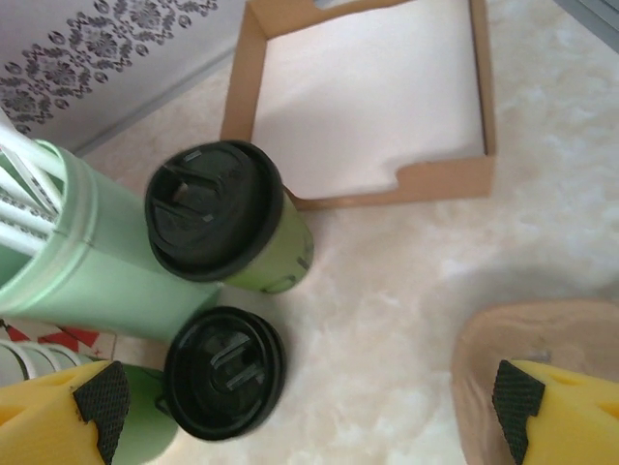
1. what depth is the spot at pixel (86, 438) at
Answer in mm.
78
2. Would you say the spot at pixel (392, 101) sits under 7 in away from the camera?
No
